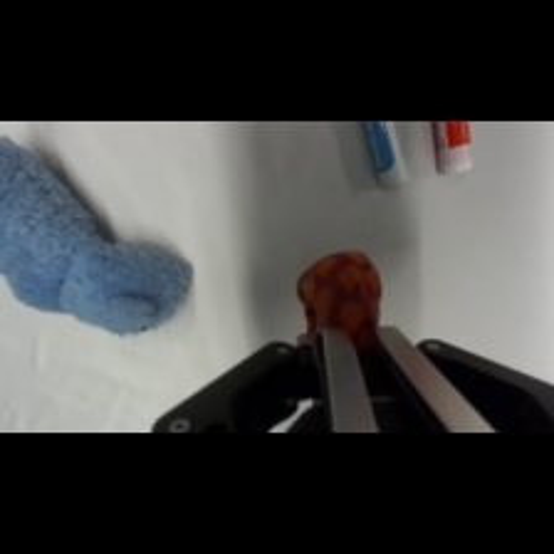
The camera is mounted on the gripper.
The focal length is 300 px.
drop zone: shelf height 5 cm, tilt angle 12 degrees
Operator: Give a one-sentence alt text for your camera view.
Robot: A robot gripper holds an orange patterned object over a white surface, with a fuzzy blue item and two cylindrical items nearby.
Operator: How far are pixel [223, 248] and the fuzzy blue cloth at [87, 260] from each other in millimeters? Roughly is fine. Just the number.
Robot: 86
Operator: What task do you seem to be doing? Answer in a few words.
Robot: Gripping a patterned orange object
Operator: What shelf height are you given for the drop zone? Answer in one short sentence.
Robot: The shelf height for the drop zone is 5 cm.
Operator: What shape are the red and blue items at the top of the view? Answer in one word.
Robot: Cylindrical
